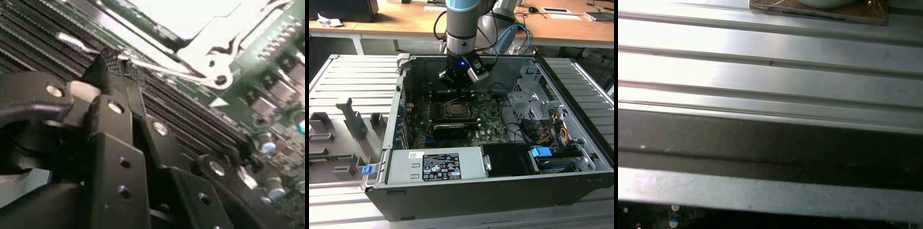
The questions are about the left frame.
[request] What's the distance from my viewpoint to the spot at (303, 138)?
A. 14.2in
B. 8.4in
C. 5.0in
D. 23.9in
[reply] B. 8.4in
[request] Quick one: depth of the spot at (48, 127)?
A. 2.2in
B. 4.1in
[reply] B. 4.1in
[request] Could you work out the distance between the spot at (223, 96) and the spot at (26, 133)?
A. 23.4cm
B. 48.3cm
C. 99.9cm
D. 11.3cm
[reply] D. 11.3cm
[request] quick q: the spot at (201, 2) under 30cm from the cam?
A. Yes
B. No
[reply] A. Yes
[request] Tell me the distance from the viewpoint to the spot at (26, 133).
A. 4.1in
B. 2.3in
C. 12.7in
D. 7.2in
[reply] A. 4.1in
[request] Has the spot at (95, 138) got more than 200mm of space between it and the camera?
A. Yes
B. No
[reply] B. No
